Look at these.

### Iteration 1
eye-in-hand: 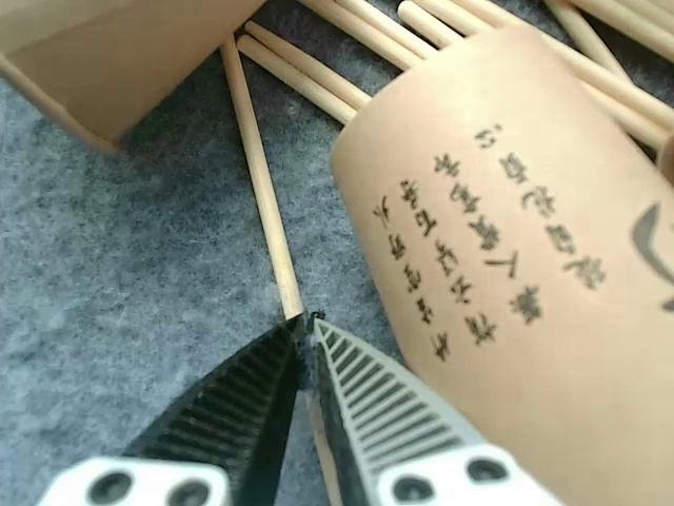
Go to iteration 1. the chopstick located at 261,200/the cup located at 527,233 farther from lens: the chopstick
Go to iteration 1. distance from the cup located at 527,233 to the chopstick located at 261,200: 0.083 m

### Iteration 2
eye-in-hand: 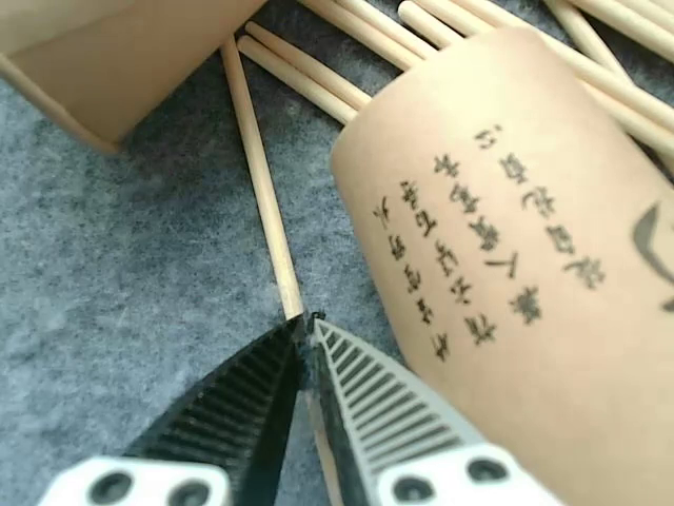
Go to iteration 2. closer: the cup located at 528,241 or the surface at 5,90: the cup located at 528,241

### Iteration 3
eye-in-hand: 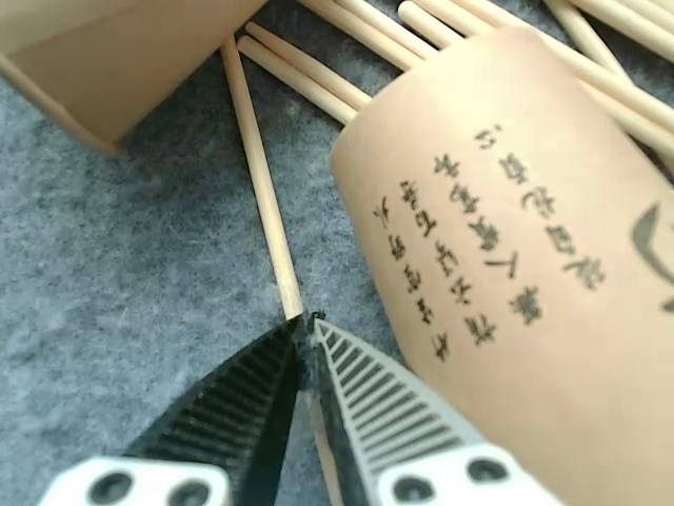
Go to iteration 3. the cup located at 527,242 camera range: 0.076 m
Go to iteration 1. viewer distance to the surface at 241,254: 0.140 m
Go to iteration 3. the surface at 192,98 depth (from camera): 0.147 m
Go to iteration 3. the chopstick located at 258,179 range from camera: 0.140 m
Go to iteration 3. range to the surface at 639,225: 0.073 m
